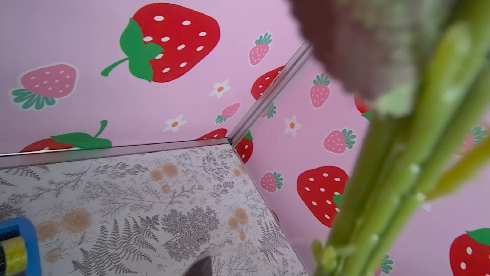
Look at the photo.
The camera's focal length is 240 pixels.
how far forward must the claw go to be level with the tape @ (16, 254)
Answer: 13.7 centimeters
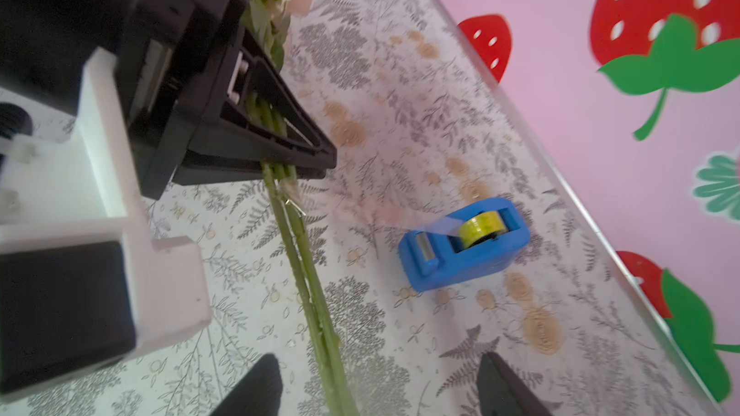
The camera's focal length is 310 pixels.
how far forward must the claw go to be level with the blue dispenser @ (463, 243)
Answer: 17.9 centimeters
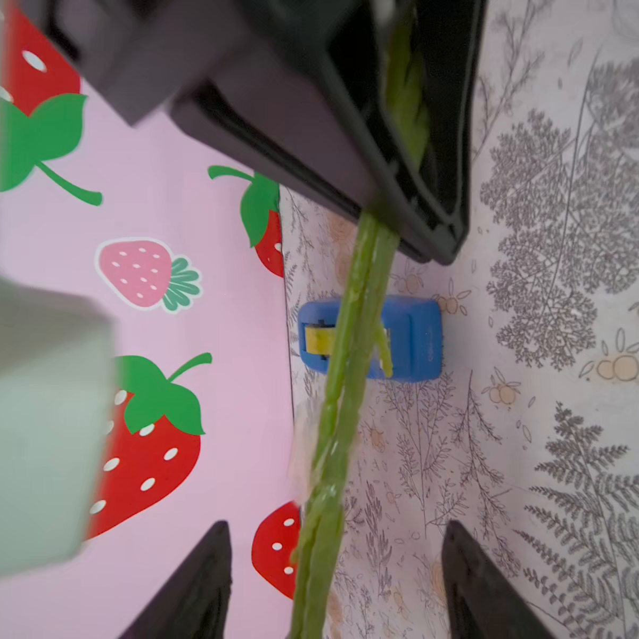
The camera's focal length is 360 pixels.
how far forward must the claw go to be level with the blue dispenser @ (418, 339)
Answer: 13.8 centimeters
